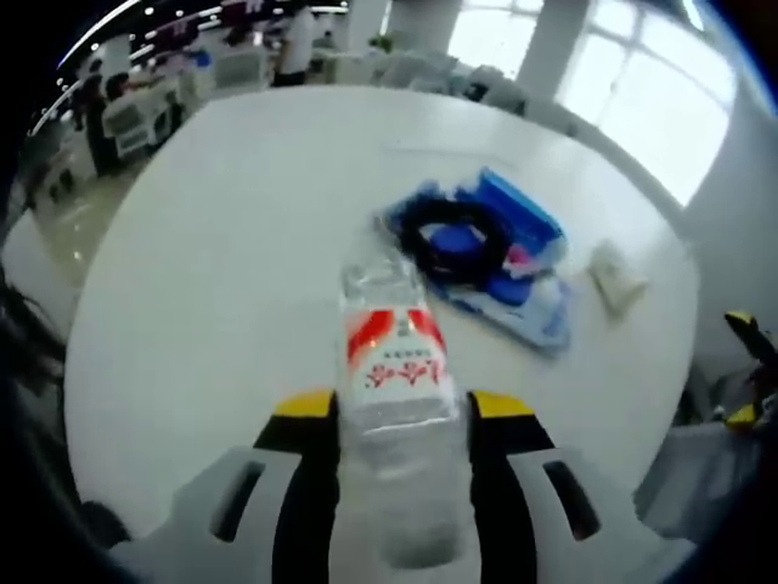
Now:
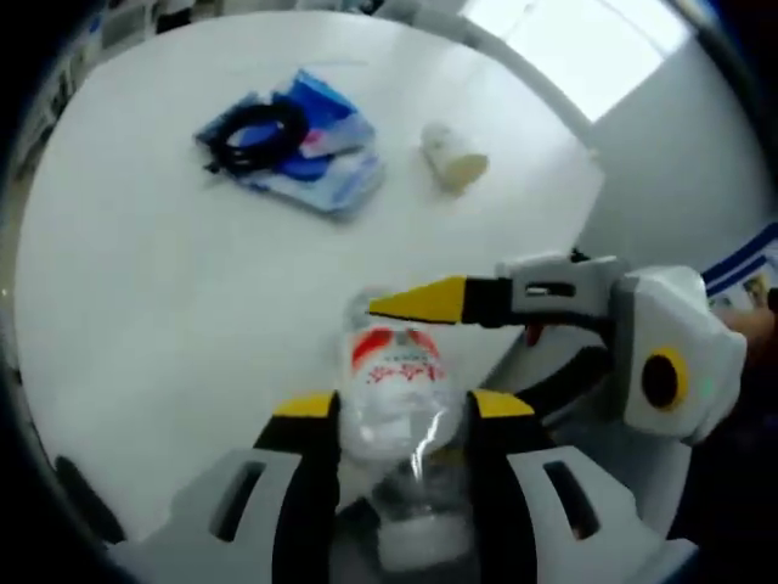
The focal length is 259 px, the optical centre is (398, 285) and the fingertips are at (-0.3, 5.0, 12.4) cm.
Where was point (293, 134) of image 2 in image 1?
[496, 248]
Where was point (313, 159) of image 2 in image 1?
[517, 281]
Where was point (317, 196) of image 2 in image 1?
[528, 326]
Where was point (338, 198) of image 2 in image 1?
[550, 333]
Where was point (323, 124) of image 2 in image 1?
[524, 241]
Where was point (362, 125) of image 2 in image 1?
[562, 249]
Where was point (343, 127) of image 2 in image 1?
[548, 249]
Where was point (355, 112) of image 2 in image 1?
[560, 233]
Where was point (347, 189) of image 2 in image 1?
[556, 322]
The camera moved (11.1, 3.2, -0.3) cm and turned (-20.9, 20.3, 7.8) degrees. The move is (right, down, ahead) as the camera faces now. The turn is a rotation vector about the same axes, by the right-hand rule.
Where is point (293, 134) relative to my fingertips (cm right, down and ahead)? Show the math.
In image 1: (496, 248)
Lens distortion: too large to triangulate
Depth by eye ≈ 21.9 cm
Right of the camera ≈ -10.9 cm
Down from the camera ≈ -15.7 cm
From the fingertips = (right, down, depth) - fingertips = (-10.9, -15.7, 21.9) - (-0.3, 5.0, 12.4) = (-10.6, -20.7, 9.5) cm
Between the fingers? no
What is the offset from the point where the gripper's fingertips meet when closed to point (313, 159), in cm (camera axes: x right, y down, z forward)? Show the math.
In image 1: (517, 281)
Lens distortion: too large to triangulate
Depth by eye ≈ 23.5 cm
Right of the camera ≈ -8.9 cm
Down from the camera ≈ -13.0 cm
From the fingertips = (right, down, depth) - fingertips = (-8.9, -13.0, 23.5) - (-0.3, 5.0, 12.4) = (-8.6, -18.0, 11.1) cm
Between the fingers? no
